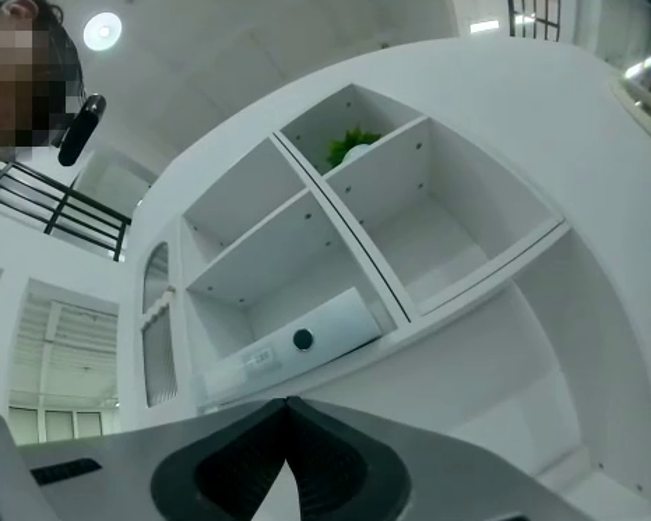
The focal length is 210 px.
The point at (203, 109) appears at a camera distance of 10 ft.
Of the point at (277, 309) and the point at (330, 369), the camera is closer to the point at (330, 369).
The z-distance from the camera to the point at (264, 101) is 5 ft.
